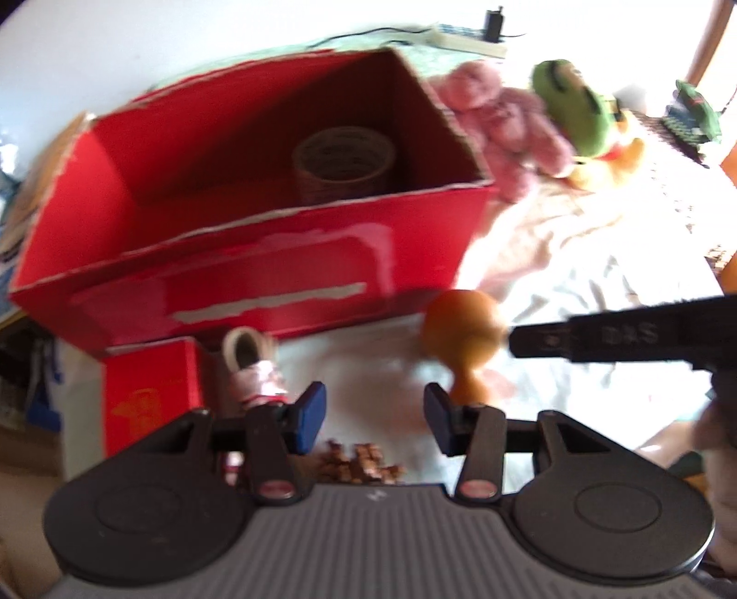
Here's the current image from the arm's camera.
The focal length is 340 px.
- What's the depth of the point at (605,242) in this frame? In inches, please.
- Around 12.2 inches.
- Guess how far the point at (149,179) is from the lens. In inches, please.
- Around 10.9 inches.
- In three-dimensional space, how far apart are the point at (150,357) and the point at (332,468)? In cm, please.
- Around 14.0 centimetres.
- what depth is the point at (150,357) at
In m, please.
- Around 0.190 metres.
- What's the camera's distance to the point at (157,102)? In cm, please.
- Around 20.9 centimetres.
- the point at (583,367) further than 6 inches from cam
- Yes.
